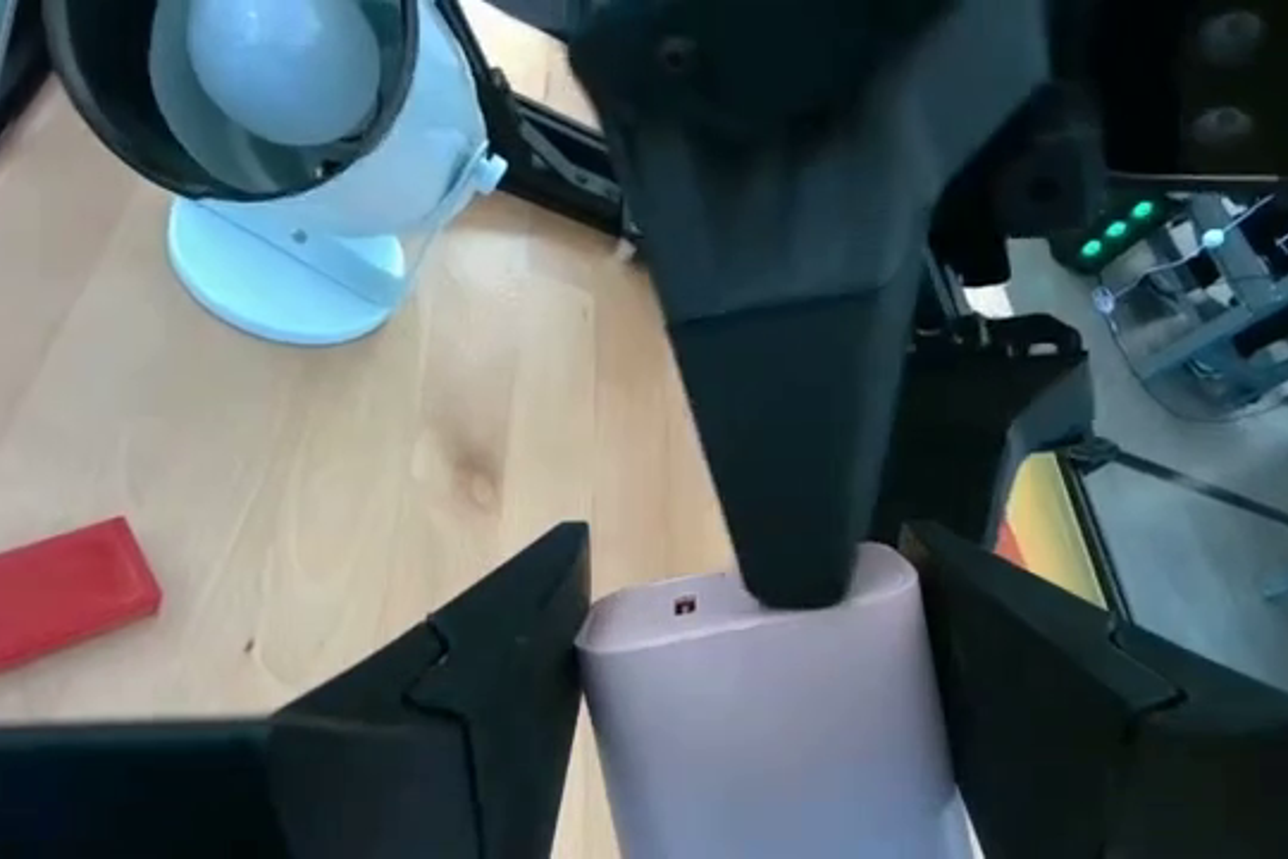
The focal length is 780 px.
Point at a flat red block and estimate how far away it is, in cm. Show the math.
Location: (32, 604)
Edge pixels: (9, 551), (48, 654)
Span in pixels = √((48 - 9)² + (654 - 551)²) = 110 px
Real span ≈ 3.6 cm
Depth = focal length · real span / span in pixels = 780 · 3.6 / 110 = 25.5 cm
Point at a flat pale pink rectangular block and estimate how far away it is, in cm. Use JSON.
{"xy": [757, 702], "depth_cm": 8.4}
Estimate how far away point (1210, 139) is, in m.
0.14
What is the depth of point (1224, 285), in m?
3.17
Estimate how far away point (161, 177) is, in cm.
23.8
